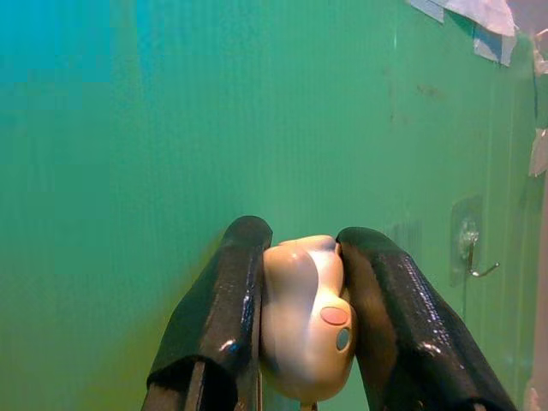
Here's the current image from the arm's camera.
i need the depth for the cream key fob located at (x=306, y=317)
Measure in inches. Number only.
2.9

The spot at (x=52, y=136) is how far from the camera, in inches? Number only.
3.0

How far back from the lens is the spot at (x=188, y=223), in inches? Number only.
3.9

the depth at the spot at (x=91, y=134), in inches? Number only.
3.2

